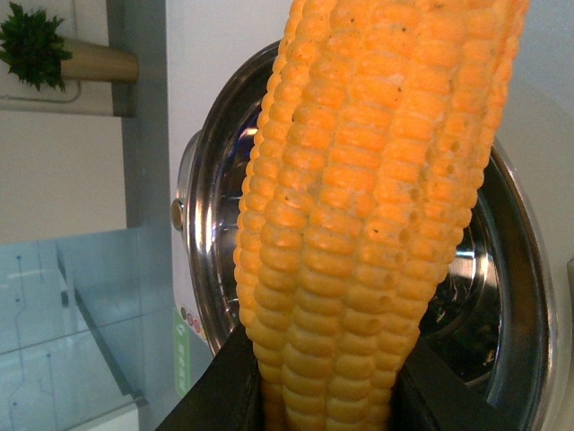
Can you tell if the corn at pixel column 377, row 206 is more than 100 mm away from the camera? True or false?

false

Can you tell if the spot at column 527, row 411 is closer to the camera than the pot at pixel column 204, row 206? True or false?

true

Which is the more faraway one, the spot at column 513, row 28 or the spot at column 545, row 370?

the spot at column 545, row 370

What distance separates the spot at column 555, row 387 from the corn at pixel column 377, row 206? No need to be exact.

95 mm

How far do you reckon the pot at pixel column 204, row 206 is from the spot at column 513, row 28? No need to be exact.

257 mm

